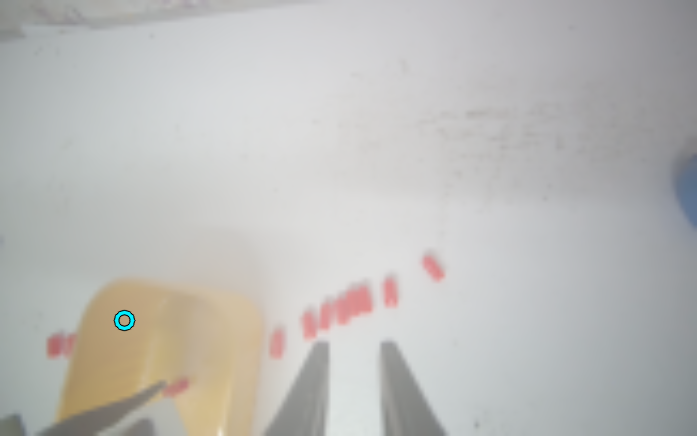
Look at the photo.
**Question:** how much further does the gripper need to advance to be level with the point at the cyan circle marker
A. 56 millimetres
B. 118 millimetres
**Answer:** B.

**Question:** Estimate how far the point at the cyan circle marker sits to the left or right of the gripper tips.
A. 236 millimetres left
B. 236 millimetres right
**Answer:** A.

